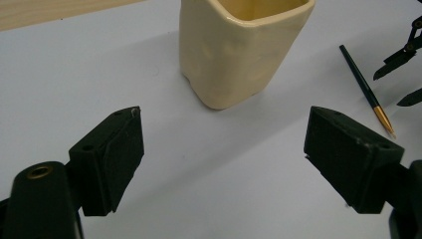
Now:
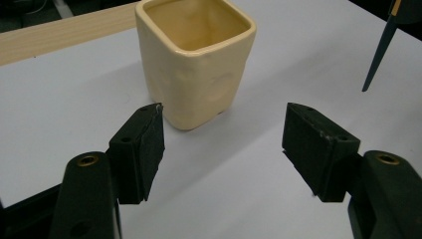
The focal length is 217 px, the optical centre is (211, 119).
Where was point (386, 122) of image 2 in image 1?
out of view
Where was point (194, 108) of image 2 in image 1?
[233, 86]
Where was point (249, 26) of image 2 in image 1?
[306, 0]
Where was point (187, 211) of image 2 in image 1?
[215, 193]
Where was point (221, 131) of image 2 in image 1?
[253, 115]
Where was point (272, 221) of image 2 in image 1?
[301, 212]
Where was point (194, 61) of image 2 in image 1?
[248, 32]
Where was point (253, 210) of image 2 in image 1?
[282, 199]
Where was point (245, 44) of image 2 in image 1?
[301, 20]
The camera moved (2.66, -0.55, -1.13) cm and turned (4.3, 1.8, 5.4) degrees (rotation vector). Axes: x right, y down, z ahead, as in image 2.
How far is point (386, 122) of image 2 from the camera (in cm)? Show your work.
In image 1: out of view, so can't triangulate
Estimated depth ≈ 29.0 cm
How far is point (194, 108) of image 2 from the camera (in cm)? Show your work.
In image 1: (233, 86)
Lens distortion: small
With the camera's turn undone = (233, 86) rotated by (-4.3, -1.8, -5.4) degrees = (224, 101)
Parallax in x = 224 − 194 = 30 px
Pixels from centre = 224 − 211 = 13 px
Depth = (focal length × move right − pixels from centre × move ahead) ÷ parallax = (217 × 2.66 − 13 × (-1.13)) ÷ 30 = (577.22 − (-14.69)) ÷ 30 = 591.91 ÷ 30 = 19.7 cm
